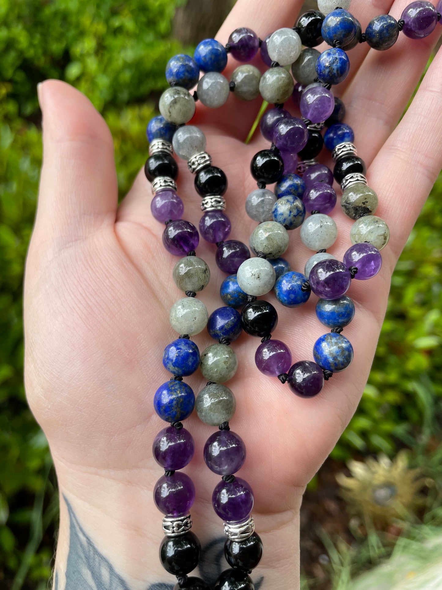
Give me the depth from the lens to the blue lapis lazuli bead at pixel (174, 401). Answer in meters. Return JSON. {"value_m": 0.165}
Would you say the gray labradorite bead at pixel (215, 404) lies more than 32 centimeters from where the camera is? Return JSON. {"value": false}
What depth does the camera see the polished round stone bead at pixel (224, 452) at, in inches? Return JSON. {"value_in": 6.3}
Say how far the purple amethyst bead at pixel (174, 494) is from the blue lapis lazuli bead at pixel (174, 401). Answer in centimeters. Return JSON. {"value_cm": 2.1}
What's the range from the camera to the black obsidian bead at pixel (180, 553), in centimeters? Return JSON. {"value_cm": 15.7}
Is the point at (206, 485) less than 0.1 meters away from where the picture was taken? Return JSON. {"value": false}
